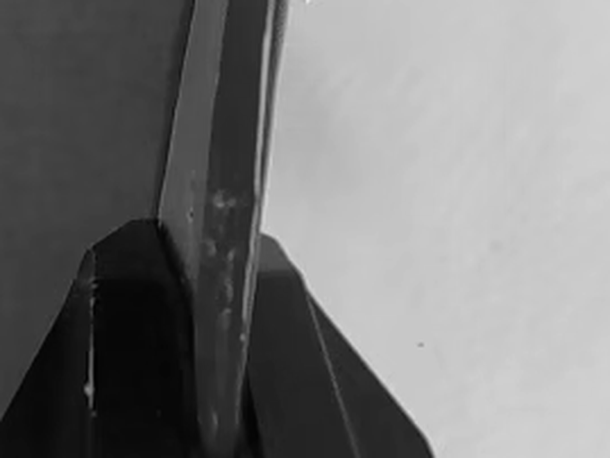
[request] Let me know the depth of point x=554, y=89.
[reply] In this image, the depth of point x=554, y=89 is roughly 0.153 meters.
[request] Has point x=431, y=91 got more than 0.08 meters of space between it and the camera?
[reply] yes
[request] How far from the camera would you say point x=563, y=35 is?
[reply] From the lens, point x=563, y=35 is about 0.152 meters away.
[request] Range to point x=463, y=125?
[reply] Measured from the camera, point x=463, y=125 is 0.152 meters away.
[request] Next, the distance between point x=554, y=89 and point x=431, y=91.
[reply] The straight-line distance between point x=554, y=89 and point x=431, y=91 is 0.020 meters.
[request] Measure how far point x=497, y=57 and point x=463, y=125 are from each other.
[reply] The segment joining point x=497, y=57 and point x=463, y=125 has a length of 0.012 meters.
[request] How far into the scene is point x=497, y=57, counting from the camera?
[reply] The distance from the camera to point x=497, y=57 is 0.152 meters.
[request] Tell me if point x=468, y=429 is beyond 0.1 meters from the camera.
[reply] yes
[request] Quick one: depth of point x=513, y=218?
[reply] Looking through the camera, point x=513, y=218 is about 0.155 meters away.
